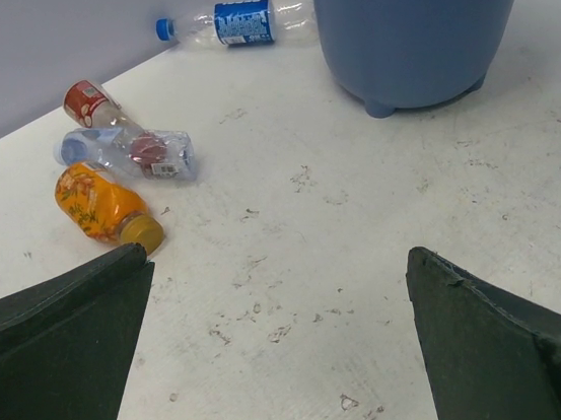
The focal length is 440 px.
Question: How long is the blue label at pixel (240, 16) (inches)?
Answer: 3.0 in

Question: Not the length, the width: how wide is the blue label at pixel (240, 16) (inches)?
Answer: 2.1 in

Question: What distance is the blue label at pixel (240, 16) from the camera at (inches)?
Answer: 23.4 in

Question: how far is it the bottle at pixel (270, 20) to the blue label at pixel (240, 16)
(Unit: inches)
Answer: 1.6 in

